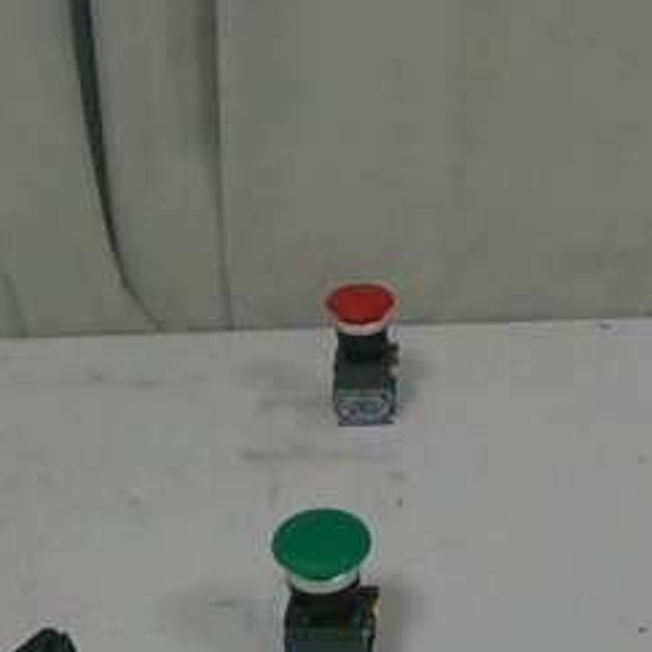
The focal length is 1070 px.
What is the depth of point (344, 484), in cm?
56.0
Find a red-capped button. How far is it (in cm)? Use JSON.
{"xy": [360, 301], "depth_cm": 58.0}
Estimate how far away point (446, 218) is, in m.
0.658
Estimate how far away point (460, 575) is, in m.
0.497
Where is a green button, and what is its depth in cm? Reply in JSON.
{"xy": [317, 543], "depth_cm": 40.2}
